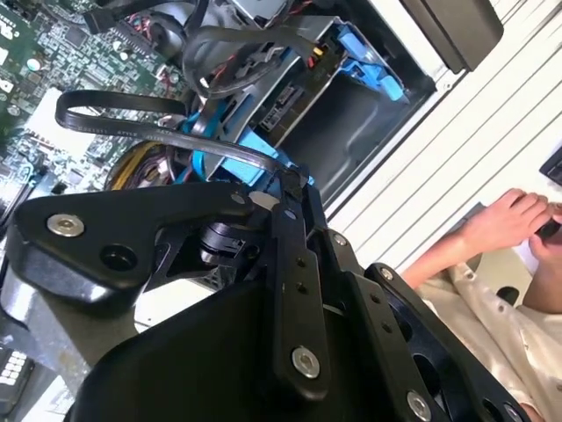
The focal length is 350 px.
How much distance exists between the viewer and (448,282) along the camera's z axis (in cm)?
79.8

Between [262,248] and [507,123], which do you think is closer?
[262,248]

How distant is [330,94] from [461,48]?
0.123 m

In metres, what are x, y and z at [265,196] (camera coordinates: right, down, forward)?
(-0.005, -0.005, 0.126)

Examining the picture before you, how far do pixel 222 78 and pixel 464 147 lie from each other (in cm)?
32.6

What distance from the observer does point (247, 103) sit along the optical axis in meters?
0.221

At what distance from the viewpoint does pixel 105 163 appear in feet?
1.017

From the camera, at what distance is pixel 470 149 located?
0.418 meters

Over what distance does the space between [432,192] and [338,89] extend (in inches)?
8.85

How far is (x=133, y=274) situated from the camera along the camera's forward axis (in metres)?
0.067

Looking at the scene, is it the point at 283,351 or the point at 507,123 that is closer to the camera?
the point at 283,351

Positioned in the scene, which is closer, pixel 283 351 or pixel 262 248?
pixel 283 351

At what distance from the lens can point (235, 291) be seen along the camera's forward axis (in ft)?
0.275

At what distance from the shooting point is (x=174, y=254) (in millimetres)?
96

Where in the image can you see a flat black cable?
[115,122]

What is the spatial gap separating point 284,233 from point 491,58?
0.383m

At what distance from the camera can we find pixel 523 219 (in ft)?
1.968

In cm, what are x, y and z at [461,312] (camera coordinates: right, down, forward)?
(38.7, 21.8, 73.5)
